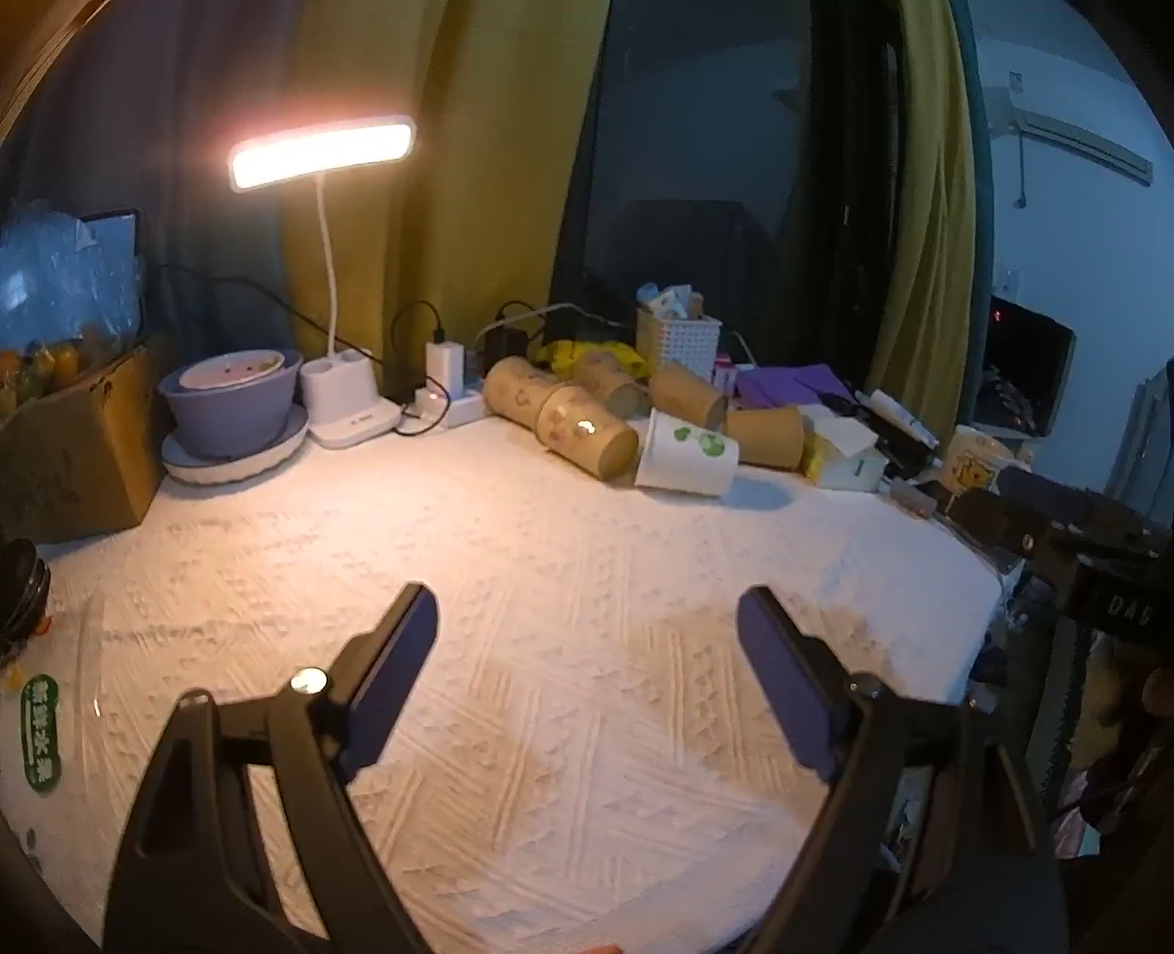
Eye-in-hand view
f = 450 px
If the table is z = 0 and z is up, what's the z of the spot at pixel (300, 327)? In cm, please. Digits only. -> 11.9
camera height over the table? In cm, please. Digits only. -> 20.4
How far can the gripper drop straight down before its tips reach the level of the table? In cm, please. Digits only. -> 11.1
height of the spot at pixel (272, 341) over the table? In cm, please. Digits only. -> 10.7
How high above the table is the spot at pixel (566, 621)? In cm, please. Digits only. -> 0.0
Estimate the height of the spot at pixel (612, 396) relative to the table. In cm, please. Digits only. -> 3.5
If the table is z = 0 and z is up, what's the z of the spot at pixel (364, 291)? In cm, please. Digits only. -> 15.4
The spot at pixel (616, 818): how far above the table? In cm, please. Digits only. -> 0.0
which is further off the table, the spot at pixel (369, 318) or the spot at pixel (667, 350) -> spot at pixel (369, 318)
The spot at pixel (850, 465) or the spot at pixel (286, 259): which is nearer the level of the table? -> spot at pixel (850, 465)
